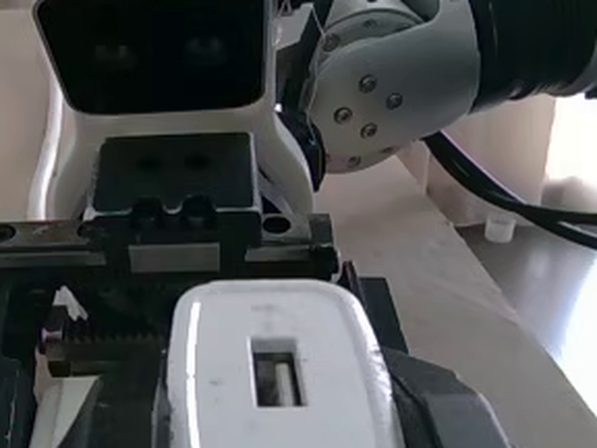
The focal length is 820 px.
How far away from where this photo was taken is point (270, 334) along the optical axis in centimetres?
8.9

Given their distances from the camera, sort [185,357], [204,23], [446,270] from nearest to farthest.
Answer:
[185,357]
[204,23]
[446,270]

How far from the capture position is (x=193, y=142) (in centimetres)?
19.3

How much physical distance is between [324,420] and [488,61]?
0.220m

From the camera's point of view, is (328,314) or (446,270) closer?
(328,314)

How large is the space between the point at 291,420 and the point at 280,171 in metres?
0.133

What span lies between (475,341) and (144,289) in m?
0.106

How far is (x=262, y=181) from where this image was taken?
199mm

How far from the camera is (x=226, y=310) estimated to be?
93 millimetres

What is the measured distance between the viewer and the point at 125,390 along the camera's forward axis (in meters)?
0.079

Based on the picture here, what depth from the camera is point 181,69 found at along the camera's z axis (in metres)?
0.174

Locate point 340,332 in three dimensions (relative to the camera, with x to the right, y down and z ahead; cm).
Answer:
(0.4, 1.2, 9.0)

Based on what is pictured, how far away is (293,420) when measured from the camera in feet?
0.252

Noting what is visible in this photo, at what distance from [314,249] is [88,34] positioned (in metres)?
0.063

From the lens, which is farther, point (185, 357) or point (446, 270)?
point (446, 270)

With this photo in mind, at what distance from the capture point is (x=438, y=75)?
273 millimetres

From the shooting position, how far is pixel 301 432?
7.5 cm

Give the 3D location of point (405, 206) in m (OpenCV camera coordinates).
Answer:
(0.039, -0.006, 0.317)

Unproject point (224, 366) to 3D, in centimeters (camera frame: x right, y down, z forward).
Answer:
(-0.8, 1.5, 8.4)

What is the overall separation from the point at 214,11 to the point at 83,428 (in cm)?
10.2

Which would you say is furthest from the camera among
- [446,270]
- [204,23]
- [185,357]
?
[446,270]

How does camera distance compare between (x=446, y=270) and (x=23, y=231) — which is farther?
(x=446, y=270)

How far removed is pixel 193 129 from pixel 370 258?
10.1cm
